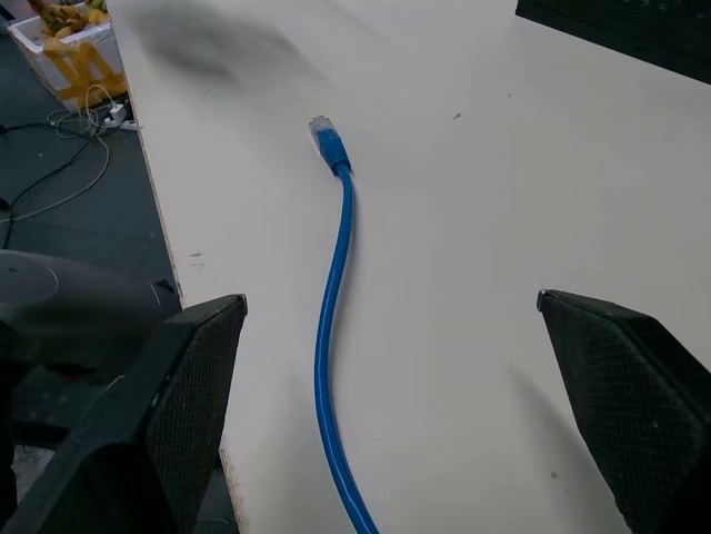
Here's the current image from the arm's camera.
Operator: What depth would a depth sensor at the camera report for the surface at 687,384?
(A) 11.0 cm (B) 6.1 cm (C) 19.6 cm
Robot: B
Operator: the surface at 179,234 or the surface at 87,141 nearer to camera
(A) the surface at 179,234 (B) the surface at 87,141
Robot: A
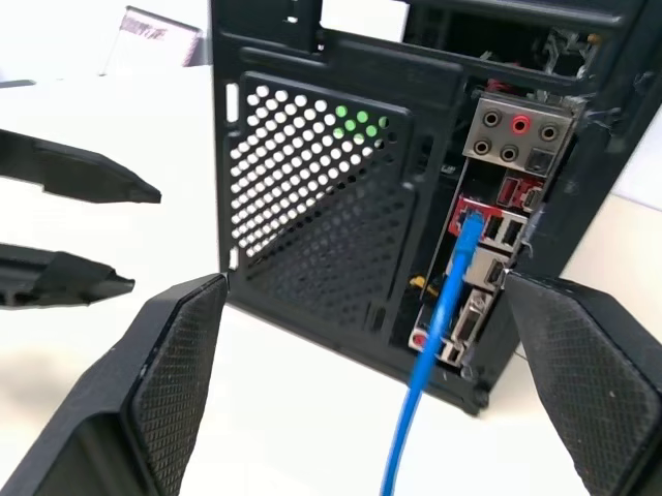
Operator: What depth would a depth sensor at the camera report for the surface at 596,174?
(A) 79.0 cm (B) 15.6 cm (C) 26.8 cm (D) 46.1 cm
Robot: B
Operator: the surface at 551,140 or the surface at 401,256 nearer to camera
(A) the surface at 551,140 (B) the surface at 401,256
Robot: A
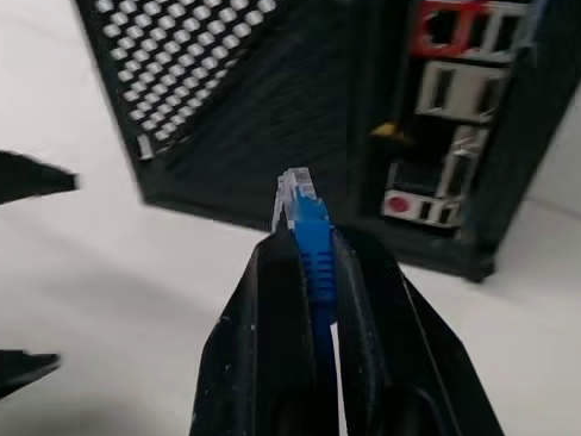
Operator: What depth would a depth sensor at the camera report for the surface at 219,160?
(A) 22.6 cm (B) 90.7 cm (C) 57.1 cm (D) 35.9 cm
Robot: A
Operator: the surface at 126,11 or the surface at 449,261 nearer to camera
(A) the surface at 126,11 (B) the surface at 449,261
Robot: A
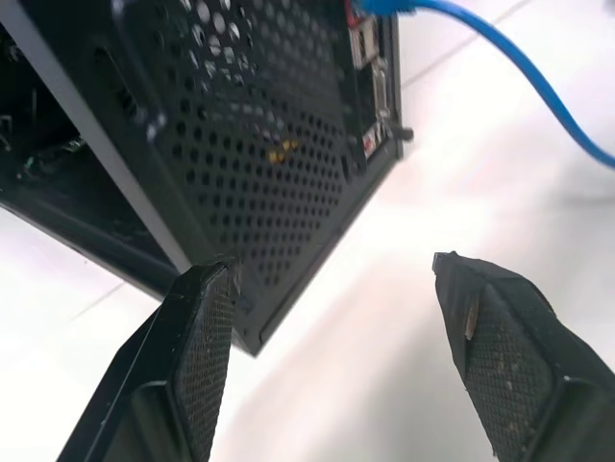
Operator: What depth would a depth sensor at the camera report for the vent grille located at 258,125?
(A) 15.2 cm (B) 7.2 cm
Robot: A
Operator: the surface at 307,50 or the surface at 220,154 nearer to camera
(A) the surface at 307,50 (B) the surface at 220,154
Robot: B
